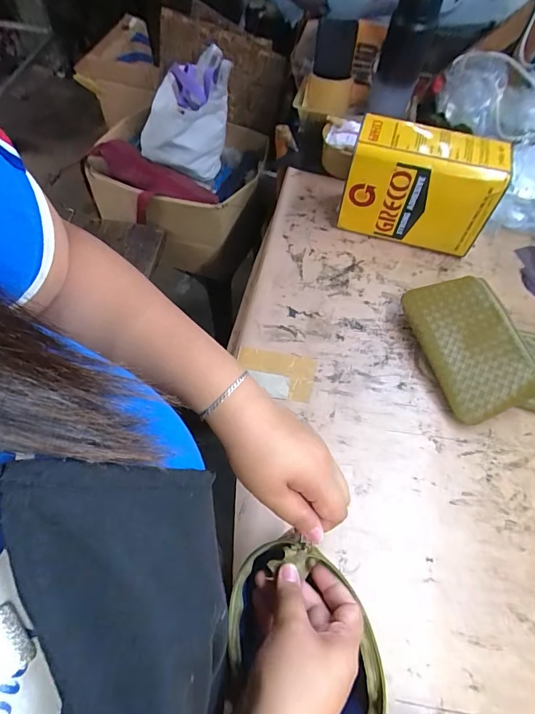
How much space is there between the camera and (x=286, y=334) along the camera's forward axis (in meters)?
0.600

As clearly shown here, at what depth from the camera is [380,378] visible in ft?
1.868

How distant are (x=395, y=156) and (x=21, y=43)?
2.402m

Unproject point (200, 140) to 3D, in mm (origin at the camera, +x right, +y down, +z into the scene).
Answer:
(-153, -493, 918)

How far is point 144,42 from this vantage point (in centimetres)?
135.4

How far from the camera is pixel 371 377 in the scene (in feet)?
1.871

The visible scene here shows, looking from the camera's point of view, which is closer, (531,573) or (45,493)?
(45,493)

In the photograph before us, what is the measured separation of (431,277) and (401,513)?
15.61 inches

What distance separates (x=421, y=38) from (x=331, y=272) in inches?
17.41

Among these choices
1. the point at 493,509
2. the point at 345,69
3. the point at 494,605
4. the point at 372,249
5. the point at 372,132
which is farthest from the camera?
the point at 345,69

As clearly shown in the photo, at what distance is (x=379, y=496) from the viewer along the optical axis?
1.588 ft

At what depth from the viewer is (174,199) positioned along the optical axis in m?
0.901

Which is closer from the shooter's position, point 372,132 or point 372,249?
point 372,132

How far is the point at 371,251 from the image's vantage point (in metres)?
0.693

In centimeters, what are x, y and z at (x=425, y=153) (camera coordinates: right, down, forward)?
(23.7, -30.4, 60.5)

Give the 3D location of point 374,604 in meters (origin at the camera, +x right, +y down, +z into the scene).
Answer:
(0.113, 0.262, 0.427)

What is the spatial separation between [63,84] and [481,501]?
266.7 cm

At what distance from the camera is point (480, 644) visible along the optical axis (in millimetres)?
411

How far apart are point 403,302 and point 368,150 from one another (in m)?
0.230

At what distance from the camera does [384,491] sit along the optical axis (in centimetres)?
48.7

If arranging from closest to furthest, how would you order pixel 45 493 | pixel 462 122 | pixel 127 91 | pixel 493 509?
pixel 45 493 → pixel 493 509 → pixel 462 122 → pixel 127 91

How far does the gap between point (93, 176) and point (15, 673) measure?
992 mm
